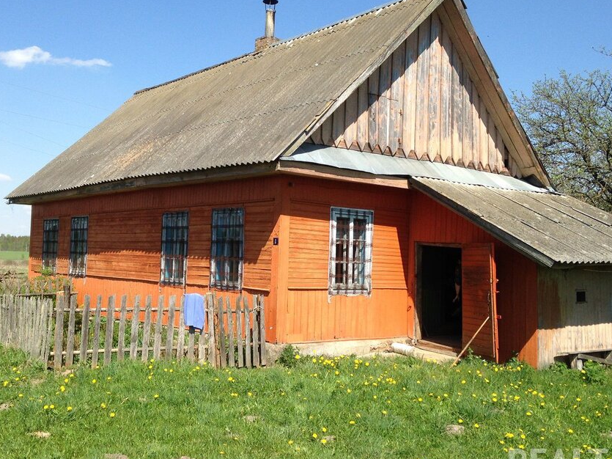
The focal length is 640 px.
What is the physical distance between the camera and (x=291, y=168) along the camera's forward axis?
1006 centimetres

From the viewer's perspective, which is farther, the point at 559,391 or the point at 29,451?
the point at 559,391

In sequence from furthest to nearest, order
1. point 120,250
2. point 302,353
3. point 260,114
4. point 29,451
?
point 120,250, point 260,114, point 302,353, point 29,451

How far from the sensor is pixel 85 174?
16.0 meters

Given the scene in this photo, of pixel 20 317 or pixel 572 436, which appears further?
pixel 20 317

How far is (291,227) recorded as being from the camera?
1068 cm

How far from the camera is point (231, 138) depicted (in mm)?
12048

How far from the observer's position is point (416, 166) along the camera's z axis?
12407 millimetres

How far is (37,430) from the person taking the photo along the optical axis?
6.33 m

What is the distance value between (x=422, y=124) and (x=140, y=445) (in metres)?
8.91

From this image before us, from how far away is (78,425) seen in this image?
6443 mm

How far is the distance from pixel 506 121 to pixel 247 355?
8066mm

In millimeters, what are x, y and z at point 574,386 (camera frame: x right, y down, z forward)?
(3792, 2212, 9375)

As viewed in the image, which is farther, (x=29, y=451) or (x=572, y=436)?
(x=572, y=436)

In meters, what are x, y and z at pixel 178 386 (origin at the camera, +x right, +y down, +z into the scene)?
(-1.57, 1.93, 7.87)

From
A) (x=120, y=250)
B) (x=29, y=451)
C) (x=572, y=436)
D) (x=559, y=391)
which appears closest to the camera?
(x=29, y=451)

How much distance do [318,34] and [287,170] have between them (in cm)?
720

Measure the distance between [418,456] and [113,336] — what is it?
7.01 m

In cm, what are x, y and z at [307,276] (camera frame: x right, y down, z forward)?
(2, 79, 1093)

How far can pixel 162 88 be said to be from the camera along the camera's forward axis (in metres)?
22.5

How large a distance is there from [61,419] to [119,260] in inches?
348

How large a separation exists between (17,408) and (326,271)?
5.73 metres

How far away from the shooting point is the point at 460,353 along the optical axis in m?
10.4
